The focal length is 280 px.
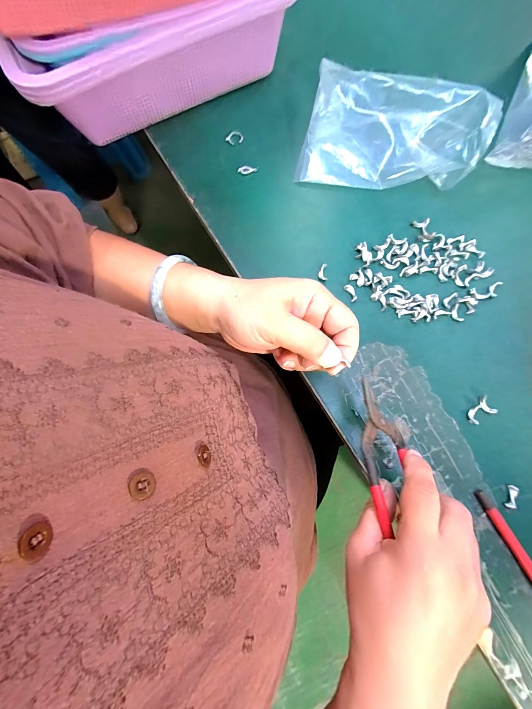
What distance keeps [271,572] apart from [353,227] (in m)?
0.318

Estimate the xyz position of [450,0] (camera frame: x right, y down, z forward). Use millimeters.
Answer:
(255, -492, 387)

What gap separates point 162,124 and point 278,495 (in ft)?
1.443

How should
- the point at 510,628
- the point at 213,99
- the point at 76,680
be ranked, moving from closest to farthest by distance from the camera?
1. the point at 76,680
2. the point at 510,628
3. the point at 213,99

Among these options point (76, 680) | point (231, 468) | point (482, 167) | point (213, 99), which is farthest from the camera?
point (213, 99)

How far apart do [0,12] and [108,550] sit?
0.405m

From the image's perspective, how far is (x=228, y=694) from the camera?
12.7 cm

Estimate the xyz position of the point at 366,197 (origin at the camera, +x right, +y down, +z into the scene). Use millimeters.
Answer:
(113, -179, 316)

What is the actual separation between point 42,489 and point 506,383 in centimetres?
36.0

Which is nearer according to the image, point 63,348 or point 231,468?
point 63,348

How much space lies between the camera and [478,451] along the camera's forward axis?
25.5 centimetres

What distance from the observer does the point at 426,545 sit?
0.159 m

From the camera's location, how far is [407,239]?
0.991 feet

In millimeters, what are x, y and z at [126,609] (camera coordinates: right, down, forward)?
(-59, 108, 118)

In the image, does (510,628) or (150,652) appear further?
(510,628)

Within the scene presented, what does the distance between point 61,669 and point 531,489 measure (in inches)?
13.40

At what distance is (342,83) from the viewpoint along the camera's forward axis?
0.314 meters

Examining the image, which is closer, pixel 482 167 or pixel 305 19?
pixel 482 167

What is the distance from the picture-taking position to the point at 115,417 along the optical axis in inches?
5.64

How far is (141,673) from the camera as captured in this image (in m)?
0.113

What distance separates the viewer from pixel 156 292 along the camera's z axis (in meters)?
0.221

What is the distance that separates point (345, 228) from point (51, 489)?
326 millimetres

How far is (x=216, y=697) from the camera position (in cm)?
12.4
